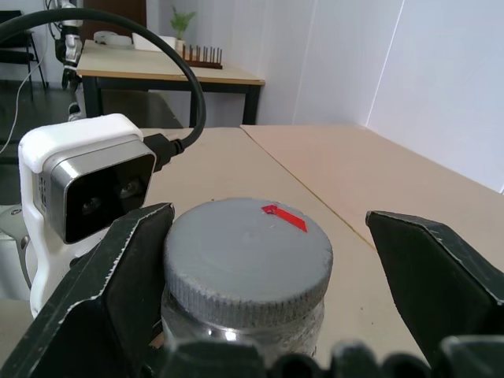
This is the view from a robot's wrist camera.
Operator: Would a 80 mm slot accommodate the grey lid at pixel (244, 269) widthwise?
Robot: yes
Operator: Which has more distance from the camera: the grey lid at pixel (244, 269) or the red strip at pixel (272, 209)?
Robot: the red strip
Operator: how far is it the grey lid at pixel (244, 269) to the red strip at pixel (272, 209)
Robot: roughly 2.7 cm
